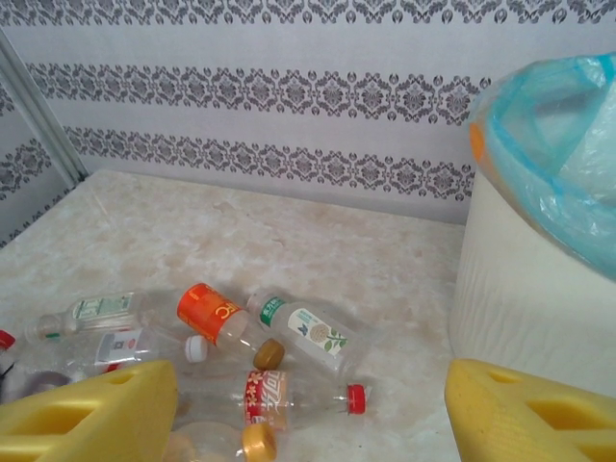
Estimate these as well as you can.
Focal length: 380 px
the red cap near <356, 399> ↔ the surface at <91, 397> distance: 37.4 cm
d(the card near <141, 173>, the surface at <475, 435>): not in the image
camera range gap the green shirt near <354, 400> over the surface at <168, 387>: not in frame
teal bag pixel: <567, 145>
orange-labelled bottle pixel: <206, 311>
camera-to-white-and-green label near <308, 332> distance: 44.8 cm
